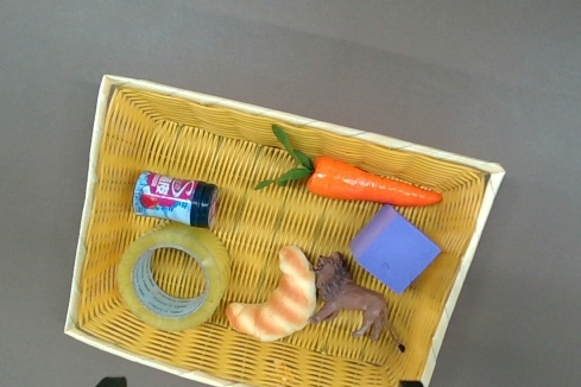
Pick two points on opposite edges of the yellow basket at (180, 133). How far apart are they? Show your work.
Physical size ≈ 38.1 cm
Edges: (83, 212), (456, 298)
Apparent size = √((456 − 83)² + (298 − 212)²) = 383 px
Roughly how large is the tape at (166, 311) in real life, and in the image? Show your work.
Physical size ≈ 11.4 cm
Edges: (119, 266), (226, 287)
Apparent size = √((226 − 119)² + (287 − 266)²) = 109 px
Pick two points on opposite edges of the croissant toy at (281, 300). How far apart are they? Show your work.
Physical size ≈ 10.1 cm
Edges: (250, 334), (311, 268)
Apparent size = √((311 − 250)² + (334 − 268)²) = 90 px
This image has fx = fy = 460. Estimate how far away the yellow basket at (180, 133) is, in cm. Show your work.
Distance from the camera = focal length × physical size / apparent size = 460 × 38.1 / 383 = 45.8 cm
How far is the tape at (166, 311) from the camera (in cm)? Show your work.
Distance from the camera = focal length × physical size / apparent size = 460 × 11.4 / 109 = 48.1 cm
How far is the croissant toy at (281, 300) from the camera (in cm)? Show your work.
Distance from the camera = focal length × physical size / apparent size = 460 × 10.1 / 90 = 51.6 cm
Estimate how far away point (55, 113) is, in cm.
50.5
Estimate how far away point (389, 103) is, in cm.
48.4
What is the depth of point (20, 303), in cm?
55.0
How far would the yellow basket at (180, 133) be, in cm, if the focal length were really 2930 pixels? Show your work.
Distance from the camera = focal length × physical size / apparent size = 2930 × 38.1 / 383 = 291.5 cm
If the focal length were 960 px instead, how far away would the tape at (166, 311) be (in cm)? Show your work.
Distance from the camera = focal length × physical size / apparent size = 960 × 11.4 / 109 = 100.4 cm
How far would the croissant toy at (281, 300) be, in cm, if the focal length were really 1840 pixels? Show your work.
Distance from the camera = focal length × physical size / apparent size = 1840 × 10.1 / 90 = 206.5 cm
